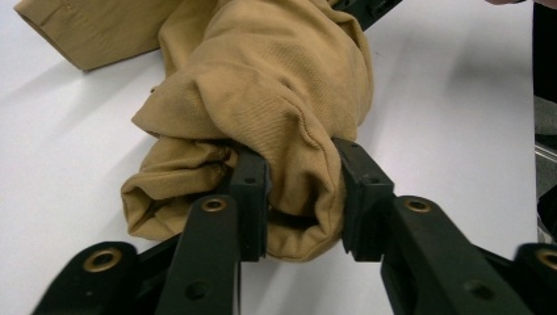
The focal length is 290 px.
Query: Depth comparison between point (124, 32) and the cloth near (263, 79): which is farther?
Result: point (124, 32)
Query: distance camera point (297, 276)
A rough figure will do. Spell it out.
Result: twelve centimetres
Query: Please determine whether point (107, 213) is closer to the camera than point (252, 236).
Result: no
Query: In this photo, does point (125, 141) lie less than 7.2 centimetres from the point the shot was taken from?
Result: no
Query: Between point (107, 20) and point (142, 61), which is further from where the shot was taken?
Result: point (142, 61)
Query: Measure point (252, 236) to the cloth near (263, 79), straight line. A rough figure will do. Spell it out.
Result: five centimetres
